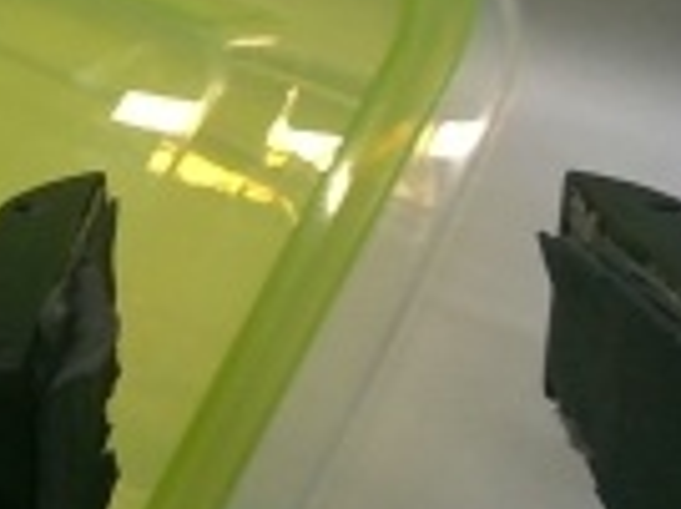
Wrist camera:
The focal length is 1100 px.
1. Between the spot at pixel 209,42 and the spot at pixel 360,456, what's the distance?
A: 2.9 centimeters
B: 6.4 centimeters
B
2. Depth check: which is nearer the camera, the spot at pixel 592,42 or the spot at pixel 93,284?
A: the spot at pixel 592,42
B: the spot at pixel 93,284
B
3. Camera-to-spot at pixel 2,360 range?
A: 12.5 centimeters
B: 6.7 centimeters
B
4. How much distance separates the camera from the spot at pixel 481,320?
A: 23.2 centimeters
B: 9.6 centimeters
C: 6.2 centimeters
D: 14.9 centimeters
D
5. depth of the spot at pixel 360,456
A: 15.0 centimeters
B: 6.8 centimeters
A
6. Could you estimate how far the spot at pixel 335,350 is from the camera?
A: 14.9 centimeters
B: 32.4 centimeters
A
7. Give me the range from the camera to the spot at pixel 209,42.
A: 25.0 centimeters
B: 16.3 centimeters
B
